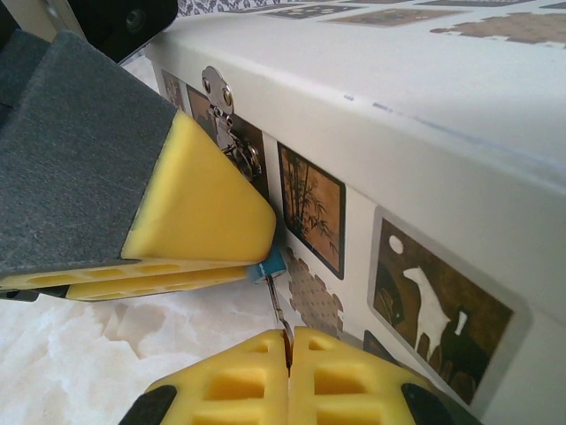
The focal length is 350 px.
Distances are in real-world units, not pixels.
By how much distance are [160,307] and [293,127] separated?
0.15 metres

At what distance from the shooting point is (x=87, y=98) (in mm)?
73

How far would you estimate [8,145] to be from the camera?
0.221ft

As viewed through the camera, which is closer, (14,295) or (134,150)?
(134,150)

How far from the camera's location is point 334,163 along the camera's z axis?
0.07m

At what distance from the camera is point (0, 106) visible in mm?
72

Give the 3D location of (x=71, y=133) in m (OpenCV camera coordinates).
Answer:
(-0.043, -0.017, 0.070)

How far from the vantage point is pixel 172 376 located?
0.07m

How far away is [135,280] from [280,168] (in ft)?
0.19

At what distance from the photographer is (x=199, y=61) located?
0.11 meters

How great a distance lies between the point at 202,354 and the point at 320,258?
0.10m

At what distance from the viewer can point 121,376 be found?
16.9 cm

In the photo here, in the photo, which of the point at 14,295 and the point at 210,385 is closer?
the point at 210,385

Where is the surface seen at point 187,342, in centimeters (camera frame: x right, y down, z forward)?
(-4.8, 6.3, 17.4)

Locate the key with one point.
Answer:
(277,305)

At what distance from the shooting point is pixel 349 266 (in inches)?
3.25

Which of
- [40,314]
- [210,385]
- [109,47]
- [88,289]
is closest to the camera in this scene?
[210,385]
